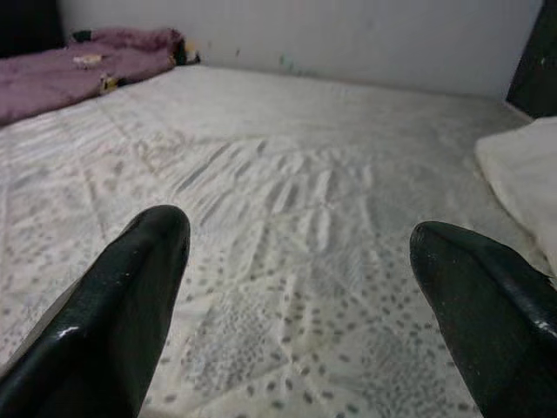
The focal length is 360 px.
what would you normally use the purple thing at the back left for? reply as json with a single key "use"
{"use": "covering up to keep warm"}

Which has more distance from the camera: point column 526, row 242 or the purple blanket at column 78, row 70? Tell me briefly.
That's the purple blanket at column 78, row 70.

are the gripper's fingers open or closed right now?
open

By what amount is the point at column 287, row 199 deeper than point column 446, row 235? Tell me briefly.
I'd say 42.8 cm.

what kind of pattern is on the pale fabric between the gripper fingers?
it has lots of small dark spots with some patterned patches and lines.

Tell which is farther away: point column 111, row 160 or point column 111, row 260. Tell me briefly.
Point column 111, row 160 is deeper.

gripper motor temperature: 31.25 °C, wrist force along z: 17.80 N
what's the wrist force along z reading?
17.80 N

